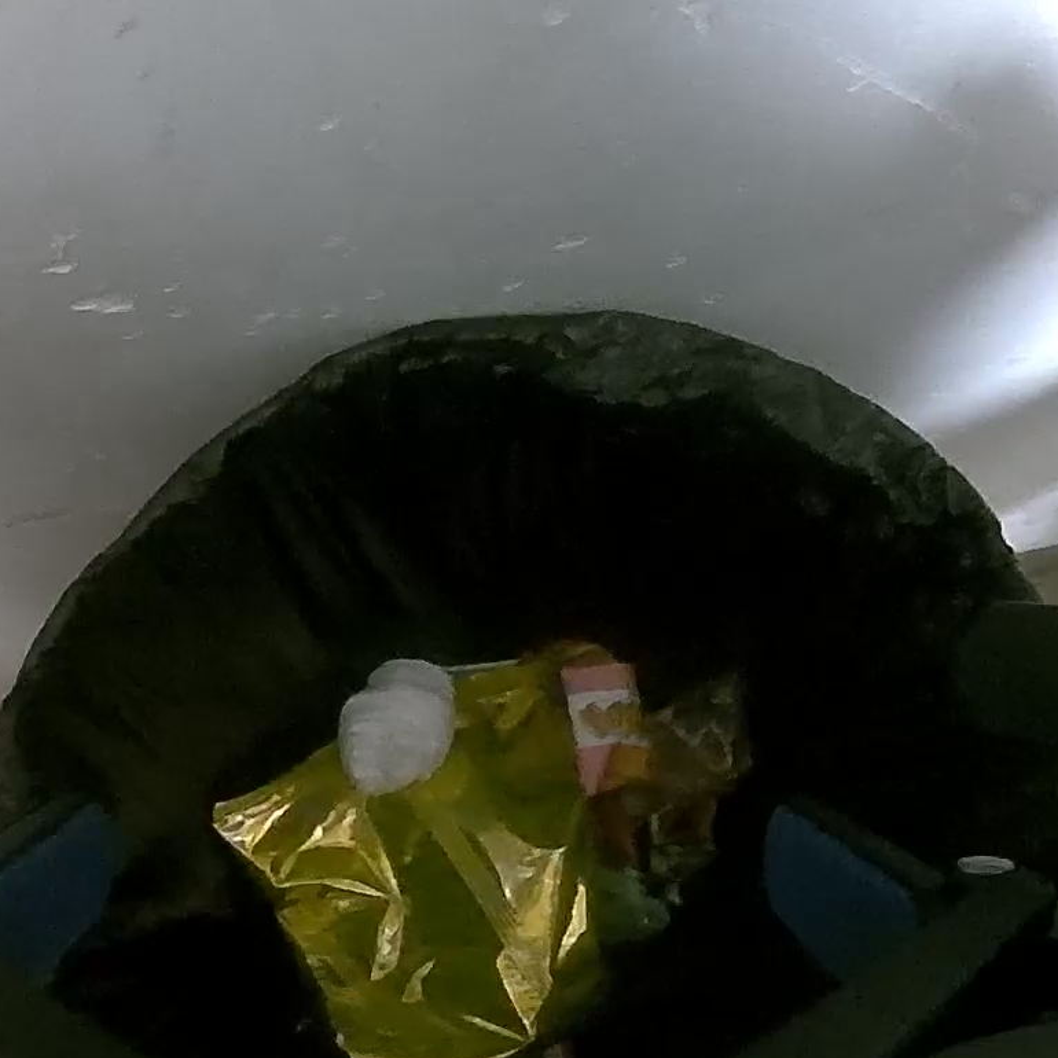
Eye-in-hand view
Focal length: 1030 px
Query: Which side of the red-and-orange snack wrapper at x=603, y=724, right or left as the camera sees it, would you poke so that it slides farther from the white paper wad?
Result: Left.
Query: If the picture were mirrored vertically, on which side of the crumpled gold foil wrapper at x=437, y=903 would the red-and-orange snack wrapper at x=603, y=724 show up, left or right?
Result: Right.
